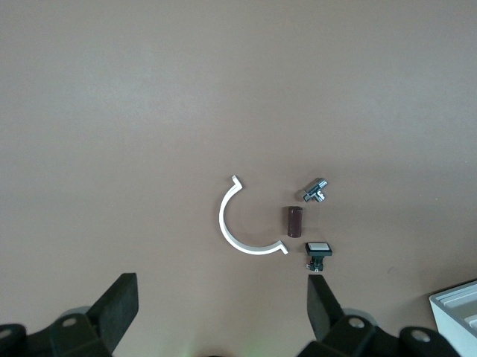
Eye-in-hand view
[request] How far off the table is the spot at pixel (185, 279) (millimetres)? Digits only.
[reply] 0
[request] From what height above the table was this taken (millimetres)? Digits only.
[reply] 594
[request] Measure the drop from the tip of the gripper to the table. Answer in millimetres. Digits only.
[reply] 445
